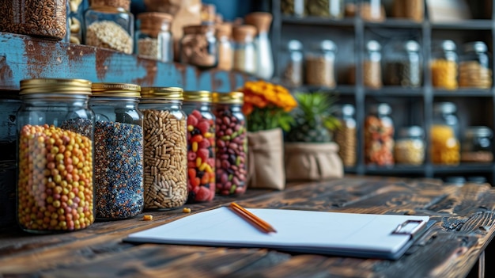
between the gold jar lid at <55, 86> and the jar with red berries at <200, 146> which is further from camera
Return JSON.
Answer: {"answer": "jar with red berries"}
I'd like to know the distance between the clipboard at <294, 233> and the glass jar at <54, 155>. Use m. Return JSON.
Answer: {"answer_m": 0.30}
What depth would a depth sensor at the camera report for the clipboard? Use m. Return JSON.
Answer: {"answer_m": 1.01}
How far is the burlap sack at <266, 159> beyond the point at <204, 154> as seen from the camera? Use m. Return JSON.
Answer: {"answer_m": 0.24}
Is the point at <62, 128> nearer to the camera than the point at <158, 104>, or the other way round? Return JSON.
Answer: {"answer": "point at <62, 128>"}
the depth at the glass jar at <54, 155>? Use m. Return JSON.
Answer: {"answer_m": 1.02}
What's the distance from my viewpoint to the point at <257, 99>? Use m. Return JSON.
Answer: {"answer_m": 1.55}
